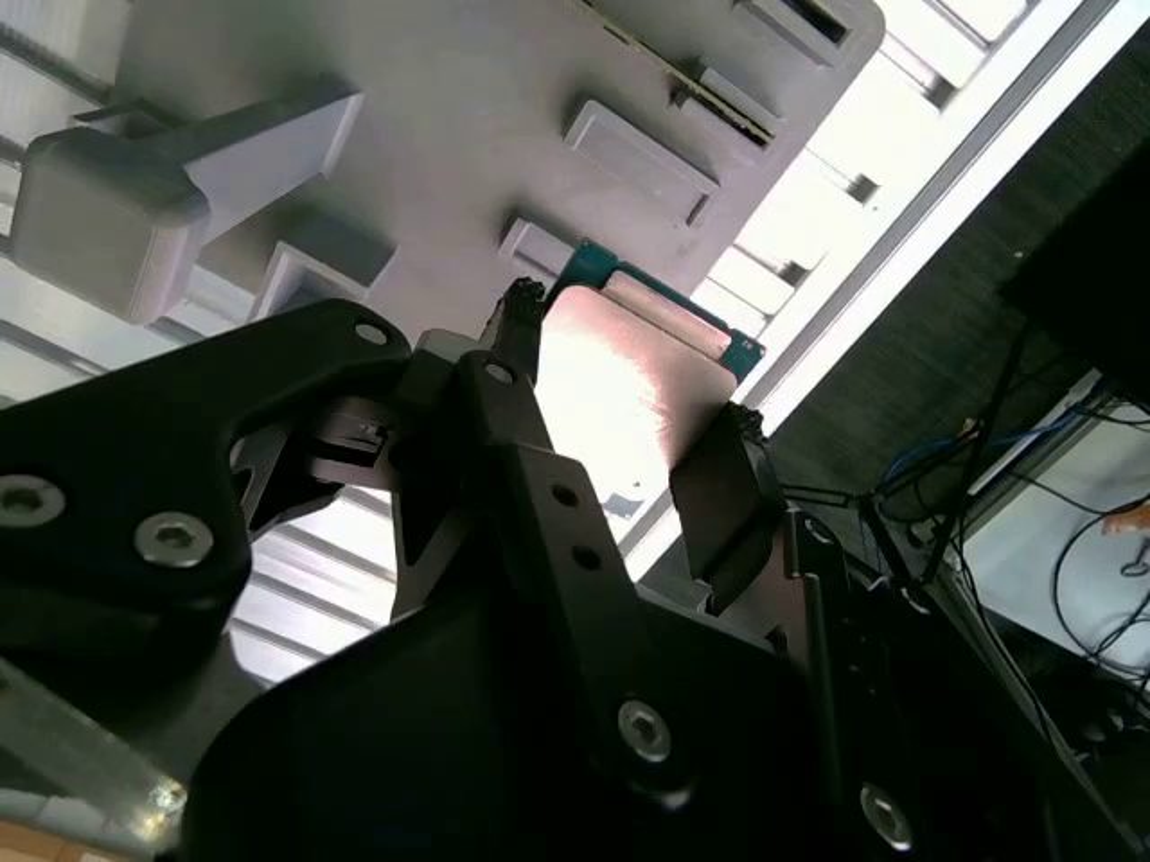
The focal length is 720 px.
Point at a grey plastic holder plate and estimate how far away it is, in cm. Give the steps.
Location: (601, 135)
Edges: (575, 119), (705, 205)
Size in pixels = √((705 − 575)² + (205 − 119)²) = 156 px
Actual size ≈ 5.5 cm
Depth = focal length × actual size / size in pixels = 720 × 5.5 / 156 = 25.4 cm
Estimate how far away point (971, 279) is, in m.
1.122
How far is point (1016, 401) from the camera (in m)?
1.226
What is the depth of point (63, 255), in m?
0.136
